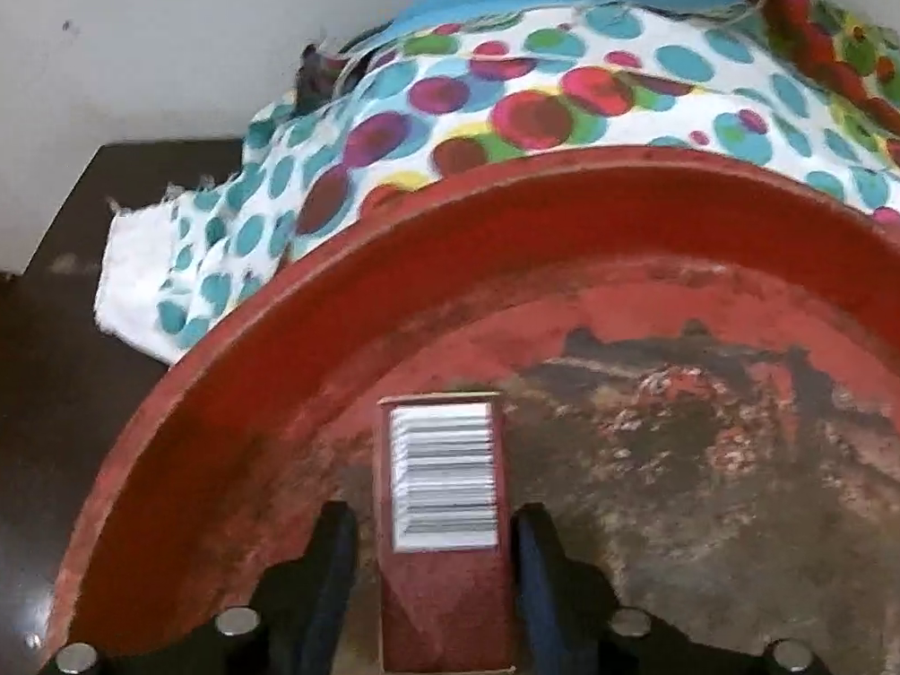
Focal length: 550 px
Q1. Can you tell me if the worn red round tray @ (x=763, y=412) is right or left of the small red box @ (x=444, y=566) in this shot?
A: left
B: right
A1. B

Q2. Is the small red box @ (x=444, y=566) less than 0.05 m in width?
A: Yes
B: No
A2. A

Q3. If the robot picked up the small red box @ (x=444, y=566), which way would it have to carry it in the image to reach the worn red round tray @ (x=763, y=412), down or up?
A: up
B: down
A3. A

